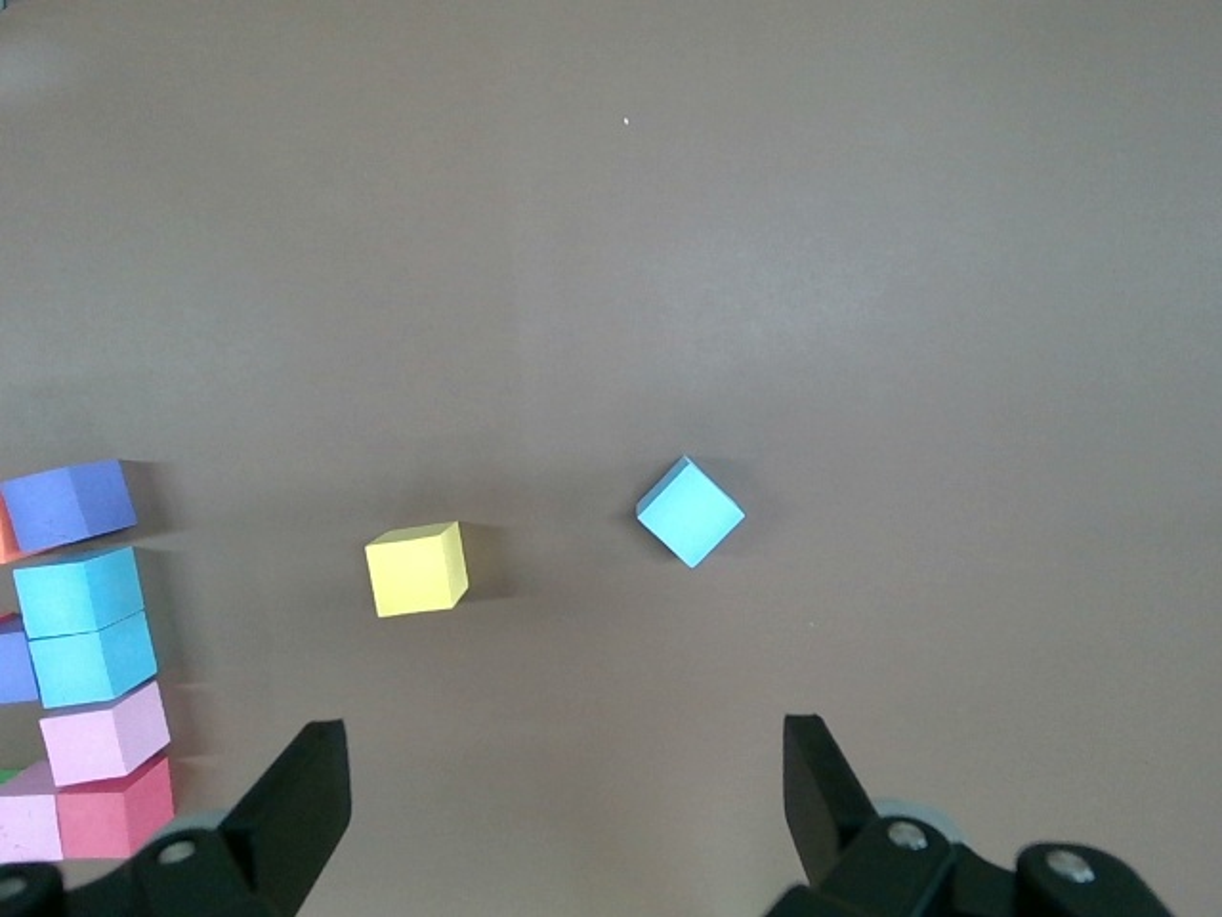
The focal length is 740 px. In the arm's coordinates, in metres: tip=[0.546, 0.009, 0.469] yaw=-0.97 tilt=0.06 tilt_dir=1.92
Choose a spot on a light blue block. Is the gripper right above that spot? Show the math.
Light blue block: at (684, 507)
Spot straight below the gripper: (629, 475)
Error right in the image ≈ 0.044 m
Error up in the image ≈ -0.018 m
Image right, in the arm's axes = (cos(yaw), sin(yaw)) = (cos(-0.97), sin(-0.97)) = (0.565, -0.825)
Image up, in the arm's axes = (-sin(yaw), cos(yaw)) = (0.825, 0.565)
Move = error right * image right + error up * image up = 0.044 * (0.565, -0.825) + (-0.018) * (0.825, 0.565) = (0.010, -0.046) m
New position = tip + move = (0.546, 0.009) + (0.010, -0.046) = (0.556, -0.037) m
Distance to move = sqrt(0.010^2 + (-0.046)^2) = 0.047 m
Lined up (within 0.02 m)? 0.047 >= 0.02, so no
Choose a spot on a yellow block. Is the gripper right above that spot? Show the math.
Yellow block: at (417, 568)
Spot straight below the gripper: (629, 475)
Error right in the image ≈ -0.168 m
Error up in the image ≈ -0.066 m
Image right, in the arm's axes = (cos(yaw), sin(yaw)) = (cos(-0.97), sin(-0.97)) = (0.565, -0.825)
Image up, in the arm's axes = (-sin(yaw), cos(yaw)) = (0.825, 0.565)
Move = error right * image right + error up * image up = -0.168 * (0.565, -0.825) + (-0.066) * (0.825, 0.565) = (-0.149, 0.101) m
New position = tip + move = (0.546, 0.009) + (-0.149, 0.101) = (0.397, 0.110) m
Distance to move = sqrt((-0.149)^2 + 0.101^2) = 0.180 m
Lined up (within 0.02 m)? 0.180 >= 0.02, so no
